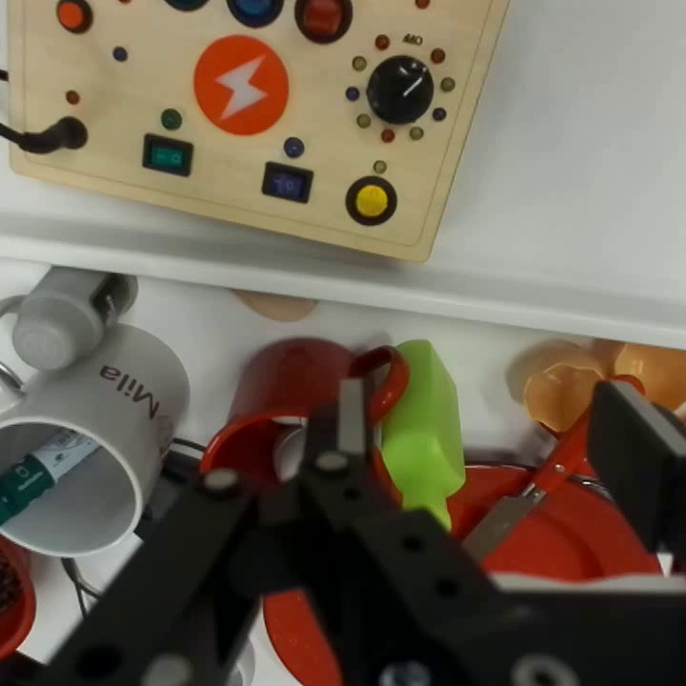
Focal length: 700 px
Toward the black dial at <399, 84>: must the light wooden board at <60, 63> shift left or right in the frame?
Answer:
right
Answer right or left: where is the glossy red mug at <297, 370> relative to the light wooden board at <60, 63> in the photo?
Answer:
right
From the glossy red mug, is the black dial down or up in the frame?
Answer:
up
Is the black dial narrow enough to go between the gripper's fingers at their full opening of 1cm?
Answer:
no
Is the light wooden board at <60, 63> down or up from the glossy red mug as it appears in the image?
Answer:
up
